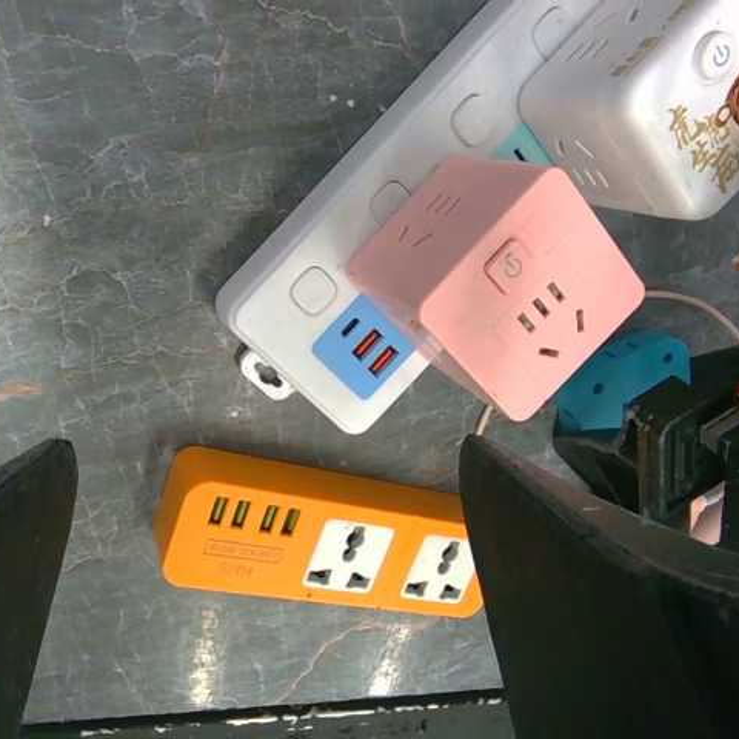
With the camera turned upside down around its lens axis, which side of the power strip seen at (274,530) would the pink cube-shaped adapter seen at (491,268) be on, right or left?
left

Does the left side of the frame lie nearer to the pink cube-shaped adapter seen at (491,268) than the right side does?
no

